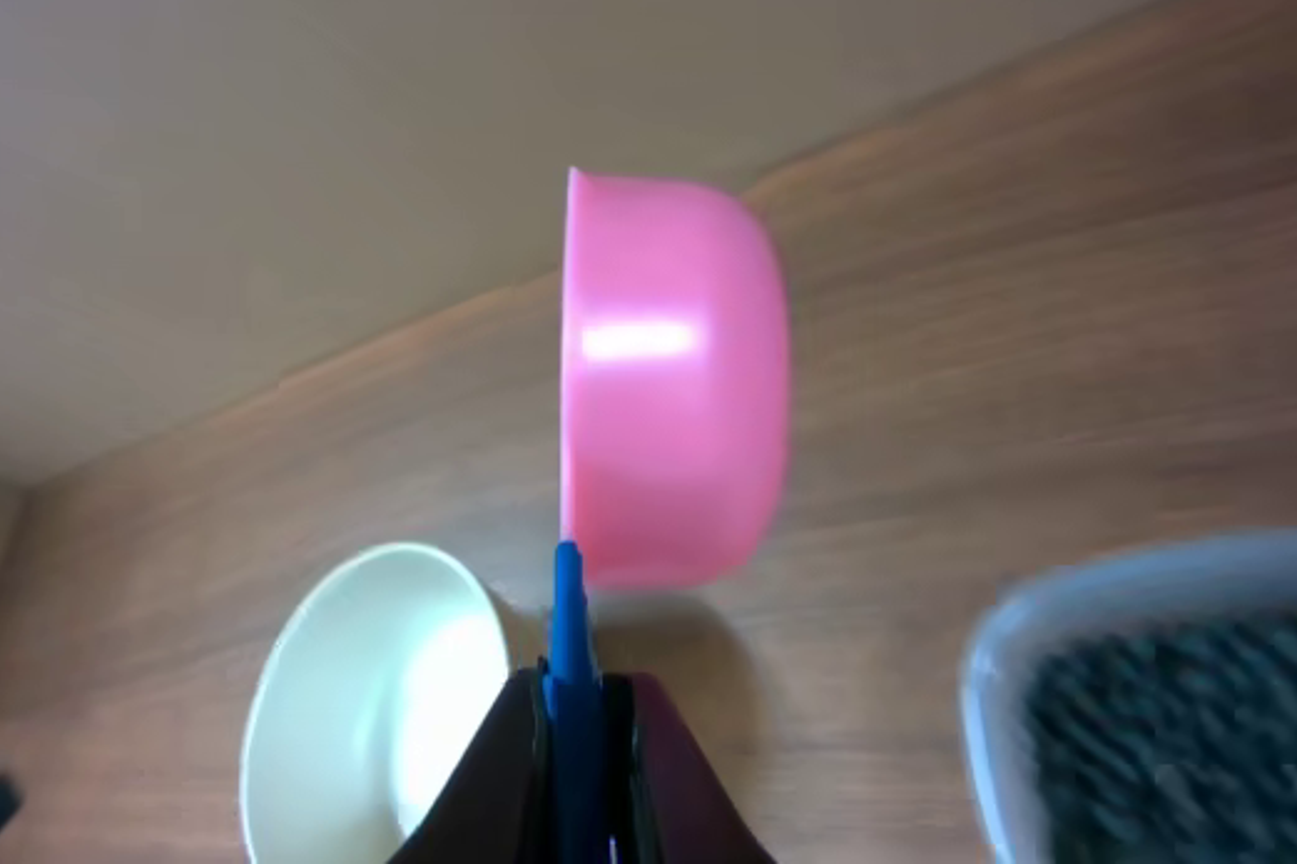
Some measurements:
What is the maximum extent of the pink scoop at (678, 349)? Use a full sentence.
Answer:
The longest side of the pink scoop at (678, 349) is approximately 0.060 m.
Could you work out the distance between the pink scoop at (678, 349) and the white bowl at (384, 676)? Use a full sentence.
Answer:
The segment joining the pink scoop at (678, 349) and the white bowl at (384, 676) has a length of 0.382 m.
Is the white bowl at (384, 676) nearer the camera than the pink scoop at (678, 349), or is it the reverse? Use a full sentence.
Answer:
Of the white bowl at (384, 676) and the pink scoop at (678, 349), the lower depth value goes to the pink scoop.
